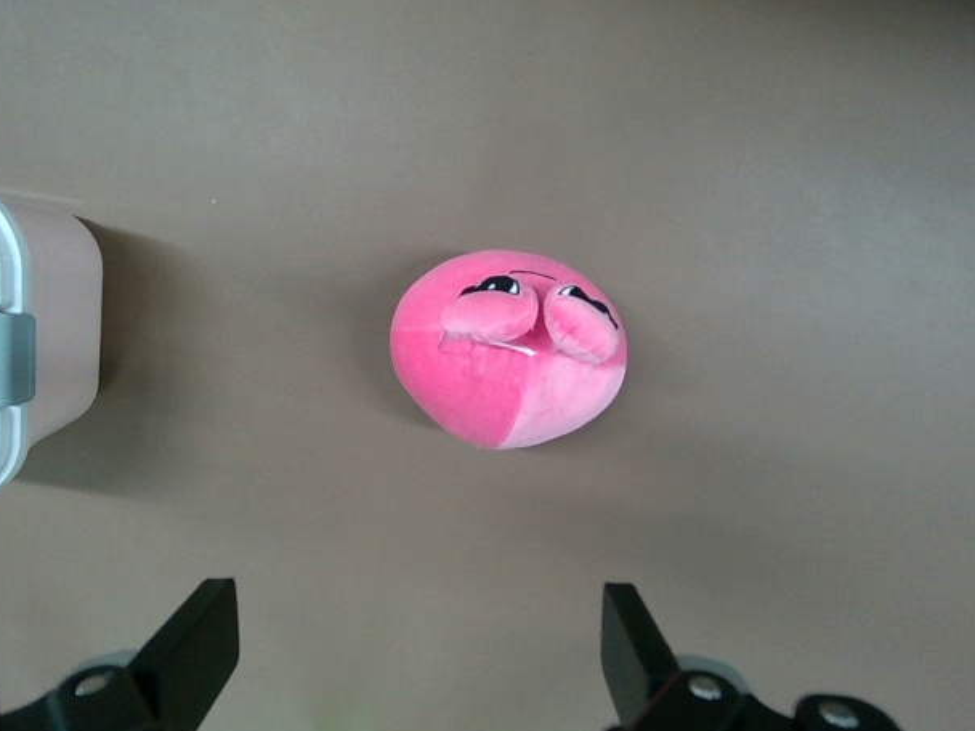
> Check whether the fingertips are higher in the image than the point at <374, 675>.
Yes
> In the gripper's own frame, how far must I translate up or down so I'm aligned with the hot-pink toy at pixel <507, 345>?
Up by 1.9 inches
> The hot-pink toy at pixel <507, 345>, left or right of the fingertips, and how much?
Right by 1.6 inches
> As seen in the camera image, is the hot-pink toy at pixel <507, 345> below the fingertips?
No
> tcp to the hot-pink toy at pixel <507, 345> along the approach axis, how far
About 10.3 inches
